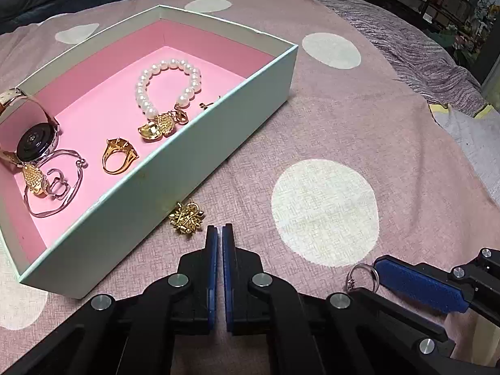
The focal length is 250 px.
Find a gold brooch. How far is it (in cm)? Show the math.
Location: (186, 215)
Edges: (169, 218), (204, 218)
Apparent span = 204 − 169 = 35 px
Physical span ≈ 1.9 cm
Depth = focal length × physical span / apparent span = 250 × 1.9 / 35 = 13.6 cm
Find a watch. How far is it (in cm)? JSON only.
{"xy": [26, 134], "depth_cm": 16.0}
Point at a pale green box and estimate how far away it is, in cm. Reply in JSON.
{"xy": [180, 175], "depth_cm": 11.9}
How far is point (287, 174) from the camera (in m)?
0.148
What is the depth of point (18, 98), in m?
0.124
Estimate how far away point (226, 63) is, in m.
0.203
